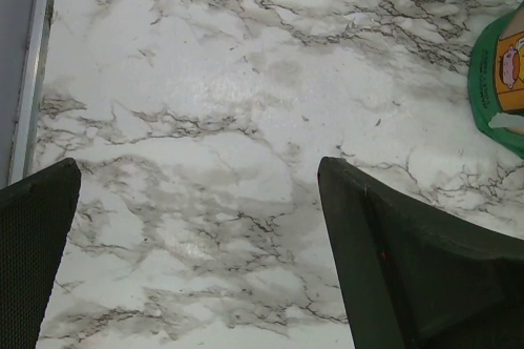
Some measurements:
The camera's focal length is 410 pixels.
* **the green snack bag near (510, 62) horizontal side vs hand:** right
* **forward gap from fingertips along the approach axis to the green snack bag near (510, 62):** 10 centimeters
